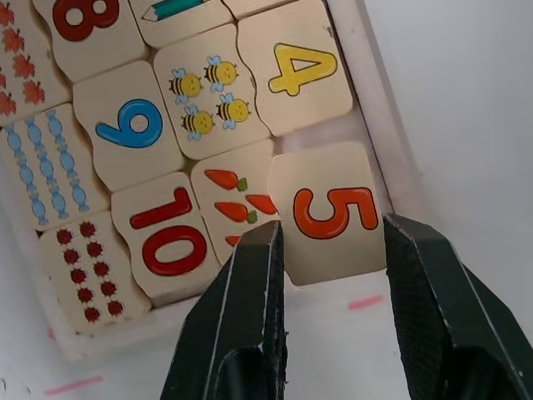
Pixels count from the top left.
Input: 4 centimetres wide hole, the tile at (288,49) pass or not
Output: yes
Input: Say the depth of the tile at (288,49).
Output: 11.4 centimetres
